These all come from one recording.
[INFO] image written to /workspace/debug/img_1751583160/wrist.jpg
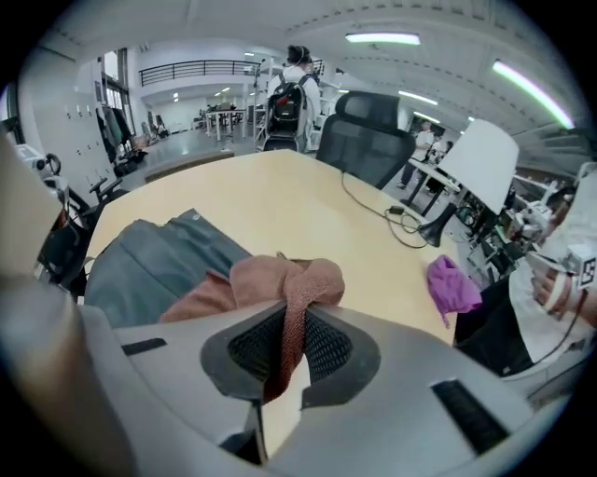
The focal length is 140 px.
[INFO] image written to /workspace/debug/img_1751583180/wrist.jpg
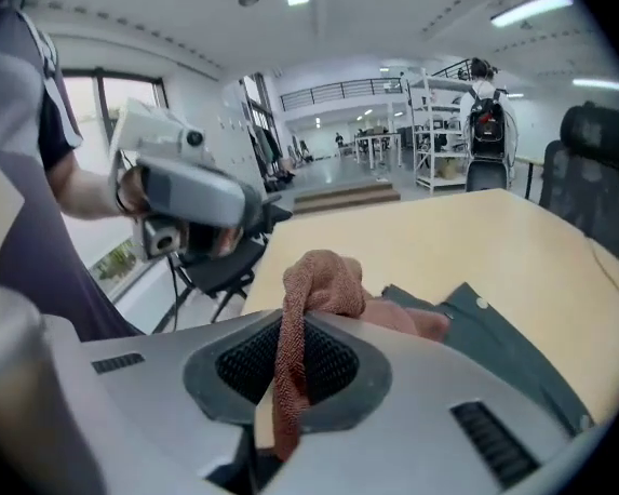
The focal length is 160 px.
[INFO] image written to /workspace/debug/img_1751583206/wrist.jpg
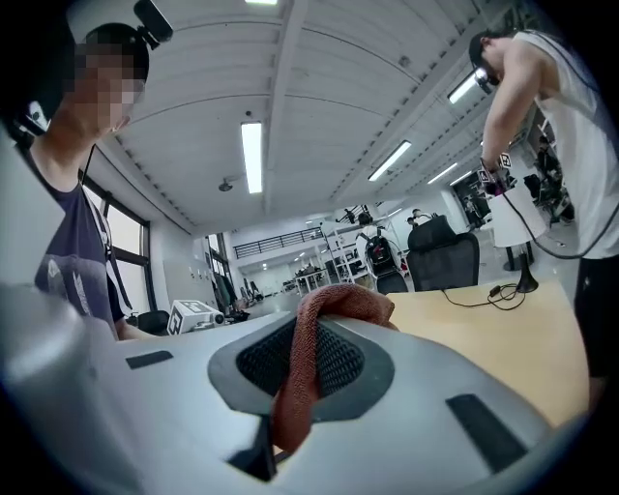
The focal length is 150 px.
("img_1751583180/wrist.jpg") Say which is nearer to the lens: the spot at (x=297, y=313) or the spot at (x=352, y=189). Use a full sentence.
In the comparison between the spot at (x=297, y=313) and the spot at (x=352, y=189), the closer to the camera is the spot at (x=297, y=313).

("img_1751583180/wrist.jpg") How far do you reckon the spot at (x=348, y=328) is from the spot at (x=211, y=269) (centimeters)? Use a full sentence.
The Euclidean distance from the spot at (x=348, y=328) to the spot at (x=211, y=269) measures 121.7 centimetres.

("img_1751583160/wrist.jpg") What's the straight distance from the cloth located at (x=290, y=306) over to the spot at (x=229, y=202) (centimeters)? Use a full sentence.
Going straight from the cloth located at (x=290, y=306) to the spot at (x=229, y=202) covers 35.3 centimetres.

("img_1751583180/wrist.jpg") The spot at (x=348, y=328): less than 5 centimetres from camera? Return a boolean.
false

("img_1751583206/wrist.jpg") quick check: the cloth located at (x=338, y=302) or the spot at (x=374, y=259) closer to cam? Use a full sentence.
Of the cloth located at (x=338, y=302) and the spot at (x=374, y=259), the shallower in depth is the cloth located at (x=338, y=302).

